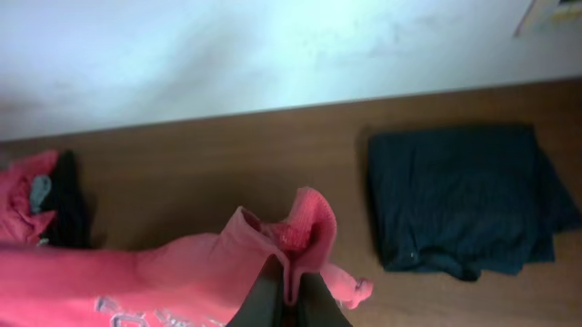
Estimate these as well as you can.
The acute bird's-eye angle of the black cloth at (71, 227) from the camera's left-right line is 67°.
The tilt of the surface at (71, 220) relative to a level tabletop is 22°.
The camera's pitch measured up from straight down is 28°.
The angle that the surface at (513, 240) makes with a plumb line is 79°.
